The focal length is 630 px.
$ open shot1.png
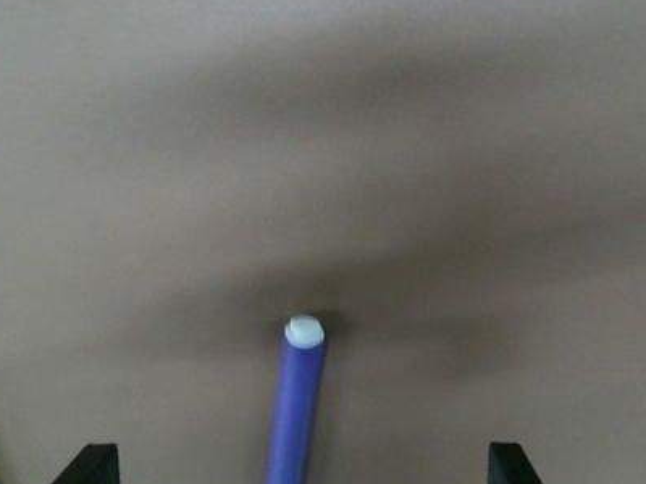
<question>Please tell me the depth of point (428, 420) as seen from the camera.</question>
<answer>~25.5 centimetres</answer>
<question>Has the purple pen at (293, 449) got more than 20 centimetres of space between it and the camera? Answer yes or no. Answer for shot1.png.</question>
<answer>yes</answer>
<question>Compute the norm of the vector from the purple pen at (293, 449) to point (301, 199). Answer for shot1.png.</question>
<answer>~10.4 centimetres</answer>
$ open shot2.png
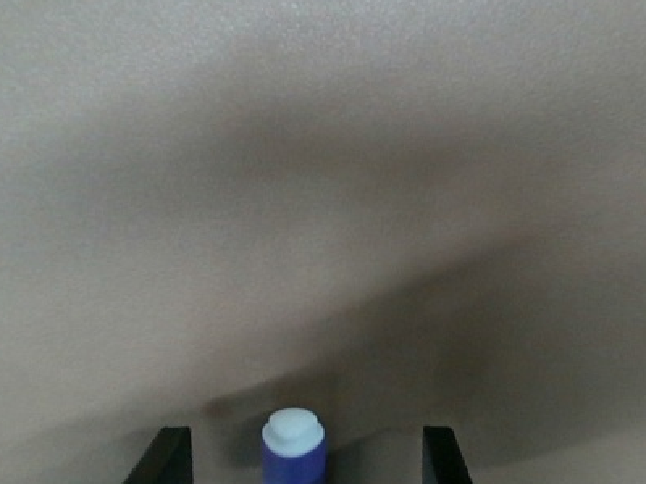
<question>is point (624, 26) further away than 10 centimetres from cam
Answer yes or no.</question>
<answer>yes</answer>
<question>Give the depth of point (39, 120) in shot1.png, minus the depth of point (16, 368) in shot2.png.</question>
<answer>6.5 centimetres</answer>
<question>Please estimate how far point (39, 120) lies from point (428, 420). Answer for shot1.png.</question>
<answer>~18.6 centimetres</answer>
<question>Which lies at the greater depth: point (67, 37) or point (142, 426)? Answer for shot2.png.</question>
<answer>point (142, 426)</answer>
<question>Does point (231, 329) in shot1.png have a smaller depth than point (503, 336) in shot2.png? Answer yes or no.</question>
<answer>no</answer>
